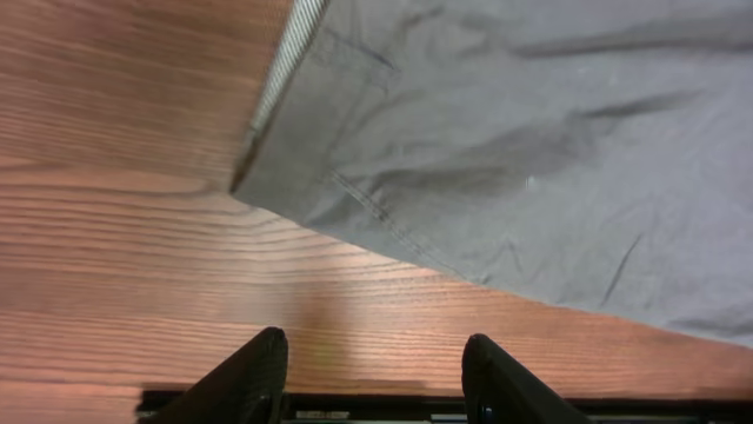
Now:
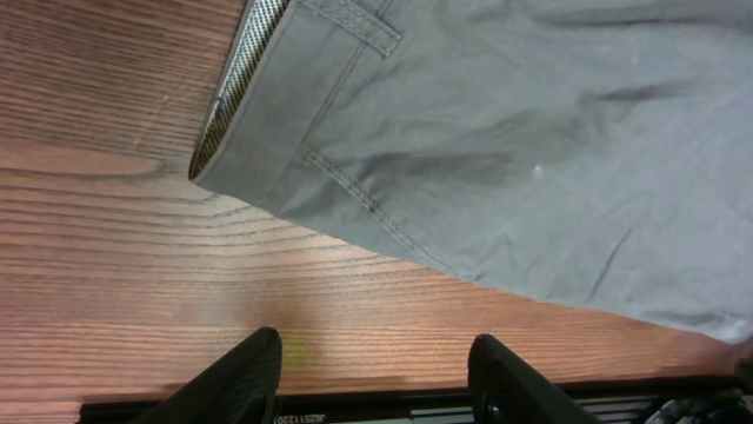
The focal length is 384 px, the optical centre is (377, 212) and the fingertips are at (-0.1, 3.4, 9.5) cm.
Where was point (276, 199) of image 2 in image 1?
[300, 210]
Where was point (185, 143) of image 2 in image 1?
[228, 166]
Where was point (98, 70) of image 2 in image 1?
[165, 111]
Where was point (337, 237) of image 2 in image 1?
[354, 244]
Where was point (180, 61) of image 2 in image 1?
[225, 102]
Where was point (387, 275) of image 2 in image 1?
[403, 280]
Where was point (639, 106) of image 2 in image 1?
[627, 120]
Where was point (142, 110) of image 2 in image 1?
[196, 141]
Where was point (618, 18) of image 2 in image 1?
[589, 46]
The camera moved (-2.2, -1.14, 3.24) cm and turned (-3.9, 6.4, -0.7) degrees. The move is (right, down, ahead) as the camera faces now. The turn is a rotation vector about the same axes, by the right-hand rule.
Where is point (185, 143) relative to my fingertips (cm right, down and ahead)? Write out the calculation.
In image 1: (228, 166)
Lens distortion: small
Corrected for the turn = (228, 166) rotated by (3.9, -6.4, 0.7) degrees = (175, 134)
Shift in x = 175 - 185 = -10 px
Pixels from centre = 175 - 377 = -202 px
Depth = (focal length * move right - pixels from centre * move ahead) / shift = (384 * (-2.2) - (-202) * 3.24) / (-10) = (-844.8 - (-654.48)) / (-10) = -190.32 / (-10) = 19.0 cm
Right of the camera ~ -9.6 cm
Down from the camera ~ -3.5 cm
Offset = (right, down, depth) - fingertips = (-9.6, -3.5, 19.0) - (-0.1, 3.4, 9.5) = (-9.5, -6.9, 9.5) cm
If I closed now, would that point be between the fingertips? no
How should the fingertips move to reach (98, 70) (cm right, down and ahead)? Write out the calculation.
In image 1: (165, 111)
Lens distortion: small
Corrected for the turn = (165, 111) rotated by (3.9, -6.4, 0.7) degrees = (101, 71)
Shift in x = 101 - 98 = 3 px, too small to triangulate
Estimated depth ~ 16.2 cm
Right of the camera ~ -12.0 cm
Down from the camera ~ -6.1 cm
Offset = (right, down, depth) - fingertips = (-12.0, -6.1, 16.2) - (-0.1, 3.4, 9.5) = (-11.9, -9.5, 6.7) cm
If I closed now, would that point be between the fingertips? no
